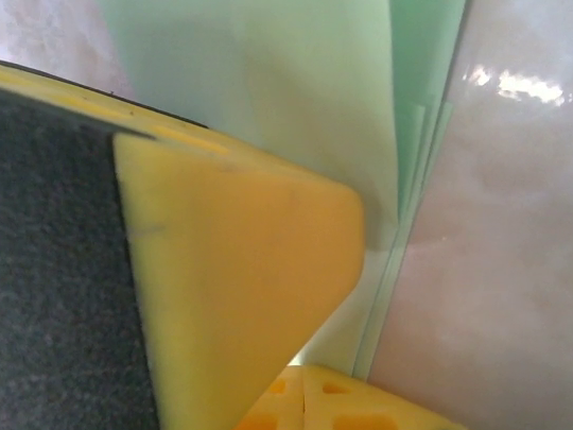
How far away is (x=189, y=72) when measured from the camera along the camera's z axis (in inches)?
3.72

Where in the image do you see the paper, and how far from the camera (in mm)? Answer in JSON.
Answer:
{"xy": [262, 66], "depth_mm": 81}

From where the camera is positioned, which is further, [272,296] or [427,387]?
[427,387]

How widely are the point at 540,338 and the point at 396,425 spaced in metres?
0.026

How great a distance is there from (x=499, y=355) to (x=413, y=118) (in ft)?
0.130

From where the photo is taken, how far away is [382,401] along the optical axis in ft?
0.232

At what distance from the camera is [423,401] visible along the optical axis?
74 millimetres

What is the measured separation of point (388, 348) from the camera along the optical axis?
77 mm

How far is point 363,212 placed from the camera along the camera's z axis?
71mm

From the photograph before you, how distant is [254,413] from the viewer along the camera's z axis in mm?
70

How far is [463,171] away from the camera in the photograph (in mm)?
61

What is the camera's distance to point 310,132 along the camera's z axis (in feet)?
0.254

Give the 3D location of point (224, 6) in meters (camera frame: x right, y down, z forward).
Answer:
(-0.012, -0.041, 0.084)

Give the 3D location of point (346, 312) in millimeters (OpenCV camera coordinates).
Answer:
(12, 19, 81)

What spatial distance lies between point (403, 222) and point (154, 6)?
0.075 m

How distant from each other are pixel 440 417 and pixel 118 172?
0.201 ft
